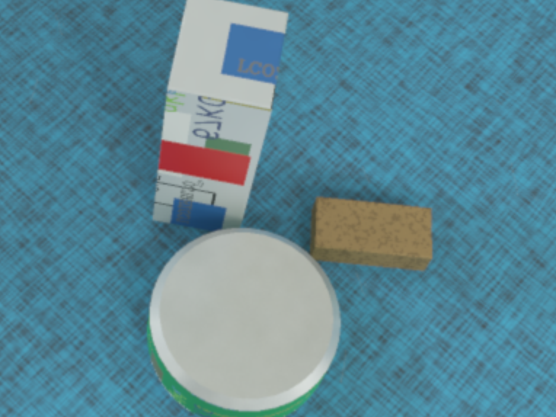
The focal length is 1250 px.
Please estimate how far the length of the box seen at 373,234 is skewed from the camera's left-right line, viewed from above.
3 deg
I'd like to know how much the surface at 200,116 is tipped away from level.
90 deg
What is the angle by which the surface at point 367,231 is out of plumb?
90 deg
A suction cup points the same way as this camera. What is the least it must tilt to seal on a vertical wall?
64 deg
